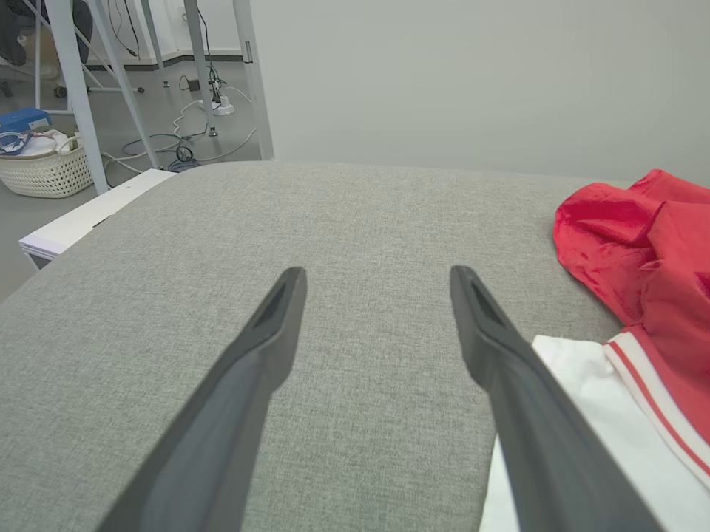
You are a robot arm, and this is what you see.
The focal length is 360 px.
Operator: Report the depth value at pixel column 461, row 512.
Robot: 15.5 cm
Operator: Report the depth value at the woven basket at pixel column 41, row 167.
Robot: 106.5 cm
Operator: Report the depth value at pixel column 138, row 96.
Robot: 210.4 cm
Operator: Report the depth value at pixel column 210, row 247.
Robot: 30.0 cm
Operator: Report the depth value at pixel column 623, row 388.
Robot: 18.3 cm
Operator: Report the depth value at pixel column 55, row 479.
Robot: 17.2 cm
